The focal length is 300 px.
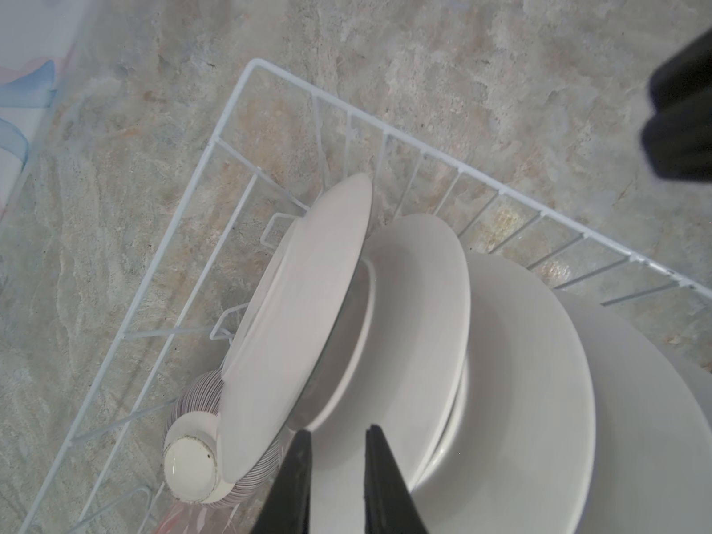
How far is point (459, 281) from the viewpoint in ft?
0.456

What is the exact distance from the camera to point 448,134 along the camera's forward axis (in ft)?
0.983

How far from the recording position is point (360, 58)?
1.009 feet

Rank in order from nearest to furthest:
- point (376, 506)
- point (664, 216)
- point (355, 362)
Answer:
point (376, 506), point (355, 362), point (664, 216)

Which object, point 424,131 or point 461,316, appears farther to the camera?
point 424,131

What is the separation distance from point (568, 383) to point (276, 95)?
330 millimetres

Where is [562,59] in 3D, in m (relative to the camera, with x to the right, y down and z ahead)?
(0.187, -0.177, 0.295)

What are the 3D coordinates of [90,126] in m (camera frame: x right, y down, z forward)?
(-0.309, -0.153, 0.327)

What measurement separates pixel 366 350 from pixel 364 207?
0.217 feet

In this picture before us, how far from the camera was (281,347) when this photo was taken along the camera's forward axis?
135mm

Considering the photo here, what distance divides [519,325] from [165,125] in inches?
14.93

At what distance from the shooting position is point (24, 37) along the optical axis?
0.310 metres

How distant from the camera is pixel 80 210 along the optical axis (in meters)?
0.325

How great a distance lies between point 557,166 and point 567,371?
0.736ft

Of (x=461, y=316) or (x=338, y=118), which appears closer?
(x=461, y=316)

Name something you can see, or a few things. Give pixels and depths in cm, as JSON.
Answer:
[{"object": "striped bowl", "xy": [197, 457], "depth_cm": 22.1}]

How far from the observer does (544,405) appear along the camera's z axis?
0.438 feet

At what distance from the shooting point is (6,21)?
0.293 metres
